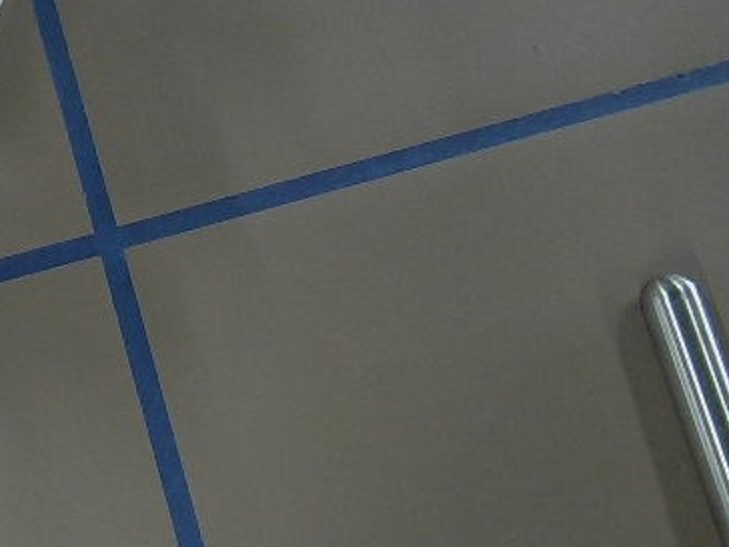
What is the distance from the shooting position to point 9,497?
1.210 feet

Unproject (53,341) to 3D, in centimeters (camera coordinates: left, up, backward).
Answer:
(13.0, -2.9, -38.0)

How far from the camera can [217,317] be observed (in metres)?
0.392

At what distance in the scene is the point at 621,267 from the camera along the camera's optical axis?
16.56 inches

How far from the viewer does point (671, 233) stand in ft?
1.398

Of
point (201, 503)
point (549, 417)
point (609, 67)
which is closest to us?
point (201, 503)

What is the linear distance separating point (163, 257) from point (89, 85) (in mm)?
83

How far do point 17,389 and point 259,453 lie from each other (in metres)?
0.104

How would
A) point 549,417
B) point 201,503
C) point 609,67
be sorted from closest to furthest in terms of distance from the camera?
point 201,503, point 549,417, point 609,67

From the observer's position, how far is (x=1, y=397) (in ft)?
1.227

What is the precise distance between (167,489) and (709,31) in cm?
31.8

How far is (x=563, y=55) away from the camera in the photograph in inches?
16.97

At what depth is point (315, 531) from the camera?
15.16 inches

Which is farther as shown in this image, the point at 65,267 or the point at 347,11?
the point at 347,11

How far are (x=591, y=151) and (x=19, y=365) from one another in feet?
0.872

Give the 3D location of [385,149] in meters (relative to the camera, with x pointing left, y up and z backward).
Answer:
(-0.009, 0.055, -0.413)

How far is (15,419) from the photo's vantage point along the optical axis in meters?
0.374

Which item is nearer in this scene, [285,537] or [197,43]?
[285,537]

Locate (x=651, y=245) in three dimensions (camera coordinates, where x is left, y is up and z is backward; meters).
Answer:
(-0.126, 0.012, -0.424)

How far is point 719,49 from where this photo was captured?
0.442 m

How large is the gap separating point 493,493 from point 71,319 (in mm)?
192

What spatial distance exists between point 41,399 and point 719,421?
28.3 cm
